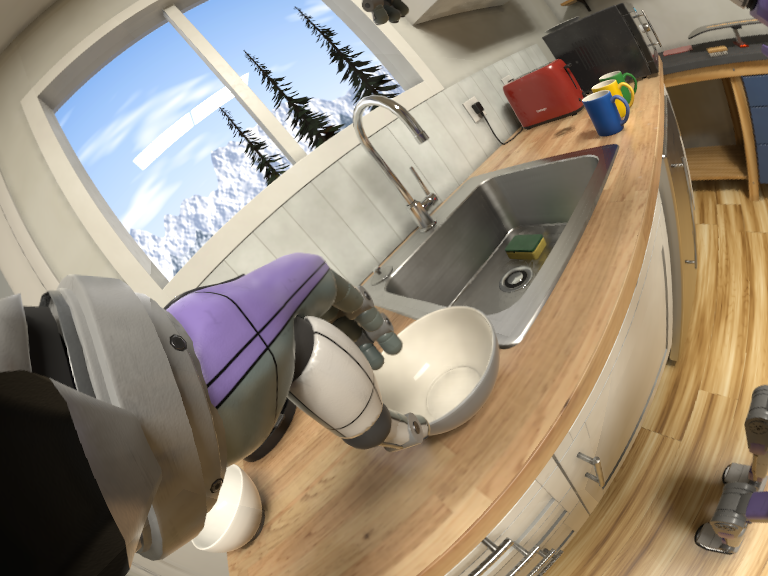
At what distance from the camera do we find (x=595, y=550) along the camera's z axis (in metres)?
0.491

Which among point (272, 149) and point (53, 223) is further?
point (272, 149)

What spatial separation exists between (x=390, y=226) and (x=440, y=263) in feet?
0.594

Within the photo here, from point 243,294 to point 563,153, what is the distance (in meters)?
0.770

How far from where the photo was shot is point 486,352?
0.960 feet

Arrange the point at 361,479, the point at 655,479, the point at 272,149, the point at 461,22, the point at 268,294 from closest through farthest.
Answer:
the point at 268,294
the point at 361,479
the point at 655,479
the point at 461,22
the point at 272,149

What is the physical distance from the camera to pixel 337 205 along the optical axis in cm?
74.1

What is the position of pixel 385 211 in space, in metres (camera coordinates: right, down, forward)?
(0.004, -0.211, 0.802)

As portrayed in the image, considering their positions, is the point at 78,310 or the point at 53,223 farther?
the point at 53,223

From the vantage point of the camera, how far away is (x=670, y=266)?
546 millimetres

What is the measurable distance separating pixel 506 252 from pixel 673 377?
88.5cm

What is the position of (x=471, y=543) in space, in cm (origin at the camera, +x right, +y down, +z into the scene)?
(7.6, 22.3, 18.4)

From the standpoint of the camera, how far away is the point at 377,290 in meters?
0.676

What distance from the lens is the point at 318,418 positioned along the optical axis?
93 millimetres

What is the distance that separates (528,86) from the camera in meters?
0.764

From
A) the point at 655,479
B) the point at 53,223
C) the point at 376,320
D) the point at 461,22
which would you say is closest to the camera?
the point at 376,320

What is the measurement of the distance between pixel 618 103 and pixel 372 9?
712 millimetres

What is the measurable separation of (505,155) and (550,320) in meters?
0.754

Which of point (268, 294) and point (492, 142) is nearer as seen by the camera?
point (268, 294)

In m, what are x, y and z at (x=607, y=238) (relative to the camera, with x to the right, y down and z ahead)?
(0.296, -0.065, 0.313)

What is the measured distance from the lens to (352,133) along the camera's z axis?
73.2 centimetres

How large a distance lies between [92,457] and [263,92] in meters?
2.785

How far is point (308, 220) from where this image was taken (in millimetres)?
713
